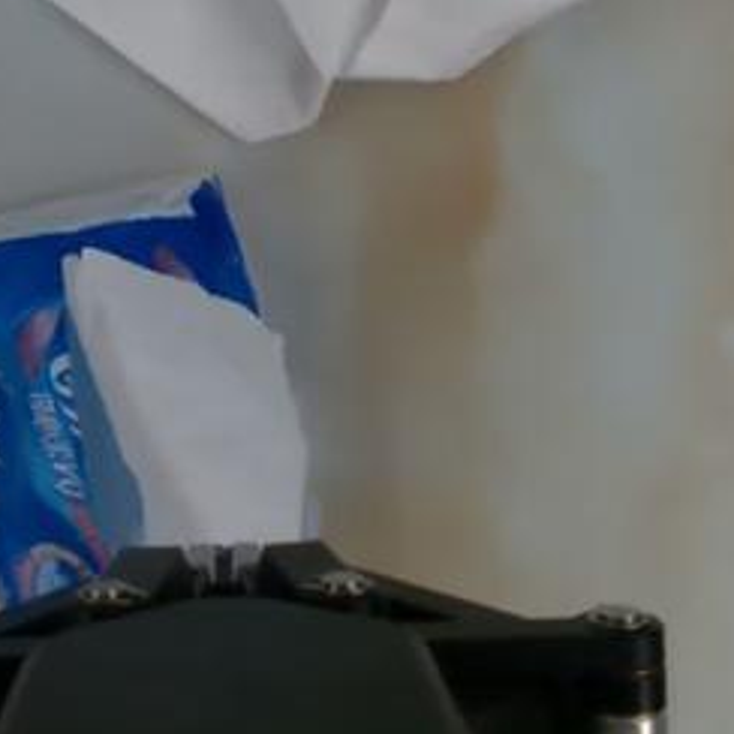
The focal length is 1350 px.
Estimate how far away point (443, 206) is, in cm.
44.6
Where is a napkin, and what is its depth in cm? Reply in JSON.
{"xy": [178, 350], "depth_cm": 37.8}
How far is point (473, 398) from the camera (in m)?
0.456
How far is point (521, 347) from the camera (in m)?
0.453
